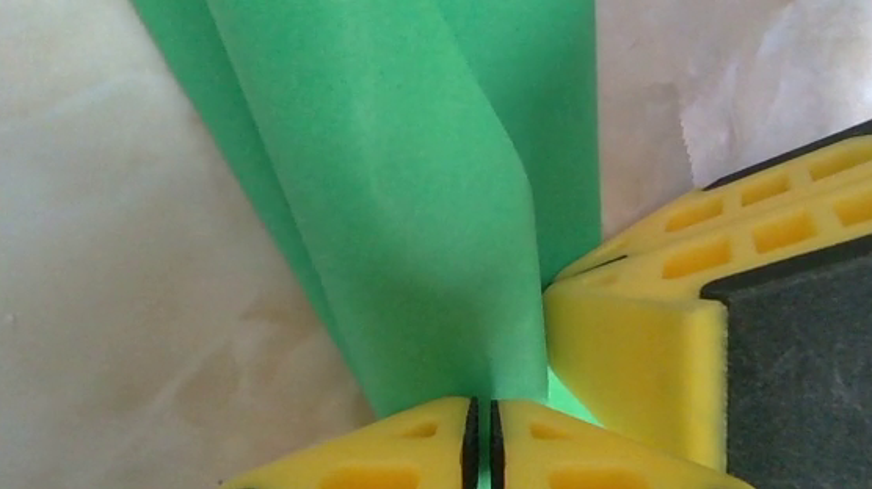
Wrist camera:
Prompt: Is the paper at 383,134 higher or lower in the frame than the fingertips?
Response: higher

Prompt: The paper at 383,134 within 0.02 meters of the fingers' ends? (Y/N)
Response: N

